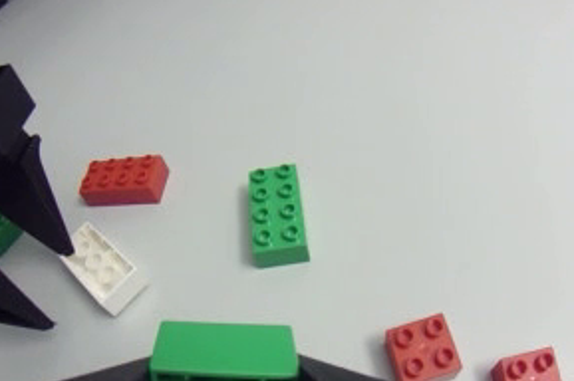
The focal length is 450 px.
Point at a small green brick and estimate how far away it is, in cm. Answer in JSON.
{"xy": [223, 354], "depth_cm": 9.7}
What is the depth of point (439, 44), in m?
0.346
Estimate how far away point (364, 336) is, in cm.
23.3
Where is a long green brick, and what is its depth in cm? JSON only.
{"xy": [281, 213], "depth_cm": 26.6}
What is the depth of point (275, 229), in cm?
26.3
